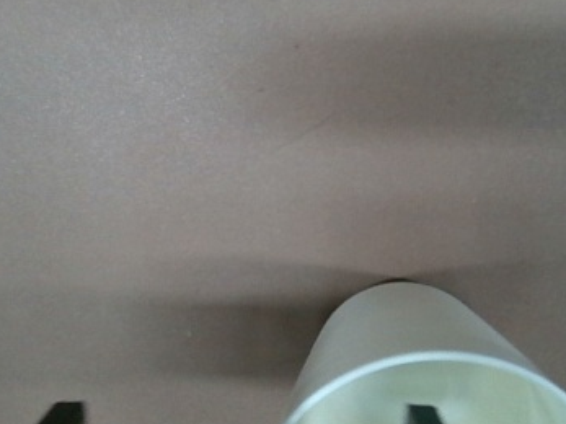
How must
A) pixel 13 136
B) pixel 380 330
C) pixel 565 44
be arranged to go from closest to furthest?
pixel 380 330 → pixel 565 44 → pixel 13 136

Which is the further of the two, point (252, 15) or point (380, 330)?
point (252, 15)

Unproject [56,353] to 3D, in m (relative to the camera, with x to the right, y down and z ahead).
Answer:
(-0.081, 0.050, 0.225)

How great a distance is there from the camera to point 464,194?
20.2 centimetres

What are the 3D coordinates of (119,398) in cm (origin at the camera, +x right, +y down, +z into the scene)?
(-5.8, 6.7, 22.6)

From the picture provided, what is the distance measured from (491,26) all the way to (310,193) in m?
0.076

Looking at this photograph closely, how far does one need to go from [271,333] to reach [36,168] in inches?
3.83

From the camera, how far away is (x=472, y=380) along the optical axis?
21.0cm

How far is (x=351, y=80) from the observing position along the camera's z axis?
19.9 cm

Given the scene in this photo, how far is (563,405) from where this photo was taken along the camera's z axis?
13.7cm

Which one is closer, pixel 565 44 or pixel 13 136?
pixel 565 44

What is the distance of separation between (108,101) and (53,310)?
0.250ft

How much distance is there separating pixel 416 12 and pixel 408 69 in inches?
0.68

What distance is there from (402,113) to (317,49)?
0.109 ft

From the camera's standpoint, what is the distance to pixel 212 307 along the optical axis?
0.217 meters

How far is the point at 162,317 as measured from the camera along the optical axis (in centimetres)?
21.9

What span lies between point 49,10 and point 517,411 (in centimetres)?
19.3

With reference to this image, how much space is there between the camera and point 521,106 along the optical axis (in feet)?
0.641

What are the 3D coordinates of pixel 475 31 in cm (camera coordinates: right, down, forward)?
(5.9, -5.5, 19.3)

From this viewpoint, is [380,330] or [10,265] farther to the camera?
[10,265]

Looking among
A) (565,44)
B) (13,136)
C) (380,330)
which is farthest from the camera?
(13,136)

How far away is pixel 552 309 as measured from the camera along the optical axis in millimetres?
206

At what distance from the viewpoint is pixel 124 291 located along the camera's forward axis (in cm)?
21.9
